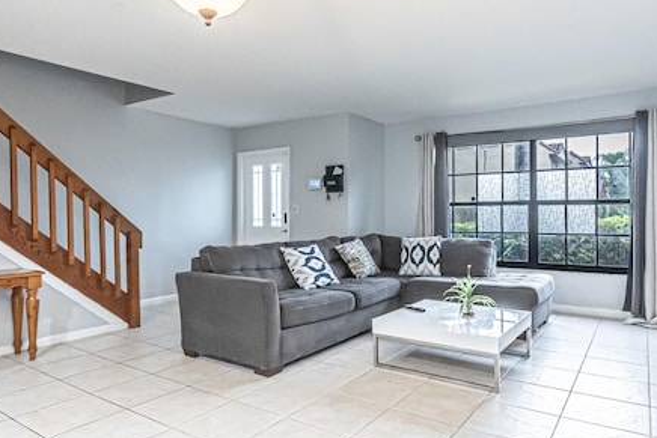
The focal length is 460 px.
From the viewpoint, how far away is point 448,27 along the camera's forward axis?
3.13 m

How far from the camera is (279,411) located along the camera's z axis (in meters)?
2.64

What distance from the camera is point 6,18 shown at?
10.1ft

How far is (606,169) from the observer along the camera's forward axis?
4898mm

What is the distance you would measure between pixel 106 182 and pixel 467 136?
436 cm

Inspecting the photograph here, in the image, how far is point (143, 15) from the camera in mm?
3034

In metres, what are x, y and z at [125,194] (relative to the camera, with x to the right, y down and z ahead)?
(-2.39, -0.28, 5.56)

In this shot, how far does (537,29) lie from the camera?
312cm

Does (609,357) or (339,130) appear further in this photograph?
(339,130)

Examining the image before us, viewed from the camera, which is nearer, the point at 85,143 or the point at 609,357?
the point at 609,357

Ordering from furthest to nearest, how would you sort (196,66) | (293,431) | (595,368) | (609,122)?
1. (609,122)
2. (196,66)
3. (595,368)
4. (293,431)

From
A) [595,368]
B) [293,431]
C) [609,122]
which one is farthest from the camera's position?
[609,122]

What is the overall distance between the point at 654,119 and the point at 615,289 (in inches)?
70.8

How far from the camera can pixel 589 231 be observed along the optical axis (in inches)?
196

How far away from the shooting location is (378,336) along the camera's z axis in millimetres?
3288

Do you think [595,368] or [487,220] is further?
[487,220]

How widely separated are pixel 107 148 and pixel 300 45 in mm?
3014

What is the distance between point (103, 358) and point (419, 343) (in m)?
2.48

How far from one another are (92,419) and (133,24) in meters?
2.49

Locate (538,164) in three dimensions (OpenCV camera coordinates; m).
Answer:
(2.49, -0.64, 5.28)

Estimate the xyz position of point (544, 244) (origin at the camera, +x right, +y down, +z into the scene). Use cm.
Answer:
(255, 30, 524)

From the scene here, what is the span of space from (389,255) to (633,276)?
258 cm

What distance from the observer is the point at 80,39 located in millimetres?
3449
